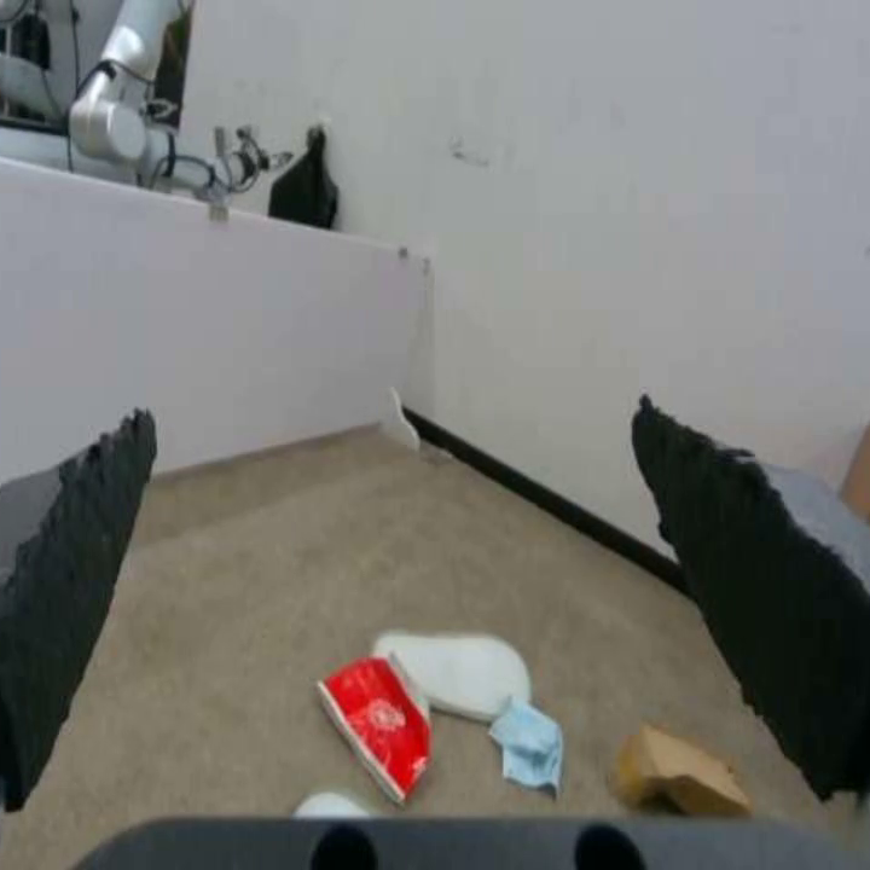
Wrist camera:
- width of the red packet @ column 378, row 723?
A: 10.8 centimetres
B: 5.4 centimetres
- A
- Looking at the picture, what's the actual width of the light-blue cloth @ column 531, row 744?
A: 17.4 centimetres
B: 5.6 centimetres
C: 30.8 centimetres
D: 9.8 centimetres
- D
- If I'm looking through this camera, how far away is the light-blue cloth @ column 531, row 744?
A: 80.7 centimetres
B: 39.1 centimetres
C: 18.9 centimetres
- A
